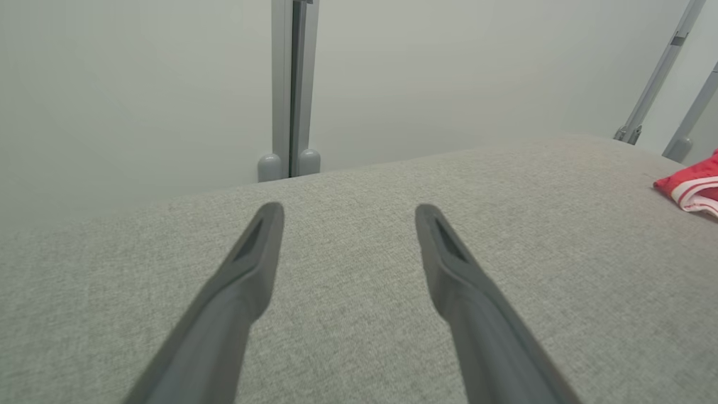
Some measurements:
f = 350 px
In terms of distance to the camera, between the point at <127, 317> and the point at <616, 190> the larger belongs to the point at <616, 190>.
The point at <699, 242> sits 26.2 cm from the camera.
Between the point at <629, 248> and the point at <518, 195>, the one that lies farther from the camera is the point at <518, 195>.
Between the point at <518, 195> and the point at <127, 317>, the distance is 28.3 cm.
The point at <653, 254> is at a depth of 23.9 cm.
